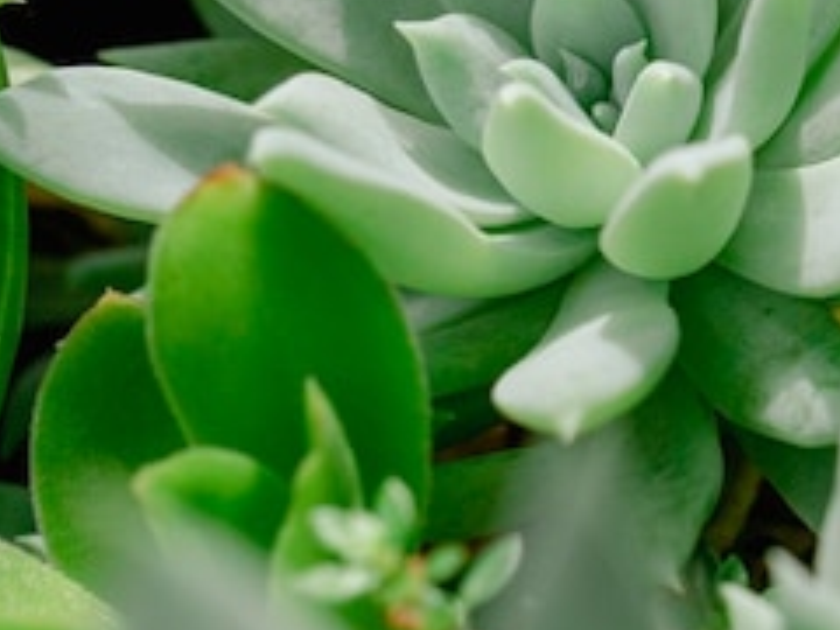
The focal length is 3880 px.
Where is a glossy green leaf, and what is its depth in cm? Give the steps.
Location: (281, 334)
Edge pixels: (173, 211), (428, 491)
Size in the image = √((428 − 173)² + (491 − 211)²) = 379 px
Real size ≈ 3.2 cm
Depth = focal length × real size / size in the image = 3880 × 3.2 / 379 = 32.8 cm
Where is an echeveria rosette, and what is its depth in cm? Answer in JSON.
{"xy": [586, 33], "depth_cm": 36.9}
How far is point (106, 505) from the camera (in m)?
0.346
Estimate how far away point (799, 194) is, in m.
0.350
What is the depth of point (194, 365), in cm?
32.9
